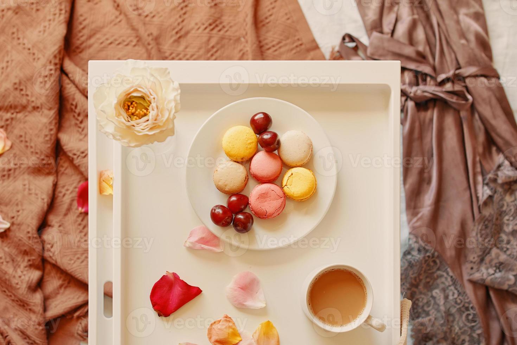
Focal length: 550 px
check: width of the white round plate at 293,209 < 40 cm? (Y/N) Y
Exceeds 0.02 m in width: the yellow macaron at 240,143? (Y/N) Y
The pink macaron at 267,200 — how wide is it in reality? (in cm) 4.8 cm
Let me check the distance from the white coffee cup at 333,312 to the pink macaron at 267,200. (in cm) 16.7 cm
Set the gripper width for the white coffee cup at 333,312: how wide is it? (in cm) 8.5 cm
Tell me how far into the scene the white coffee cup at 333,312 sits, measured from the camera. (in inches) 27.8 in
